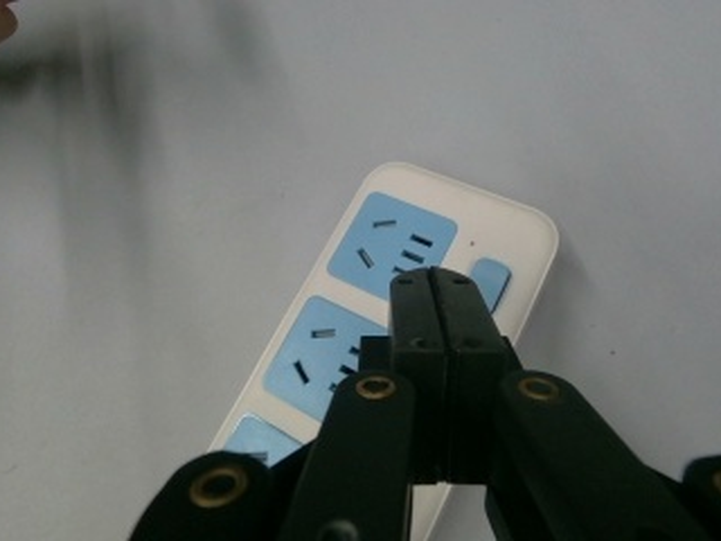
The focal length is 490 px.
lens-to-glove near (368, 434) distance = Can't see any glove.
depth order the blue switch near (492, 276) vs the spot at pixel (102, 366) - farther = The spot at pixel (102, 366).
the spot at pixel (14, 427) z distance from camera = 8.0 inches.
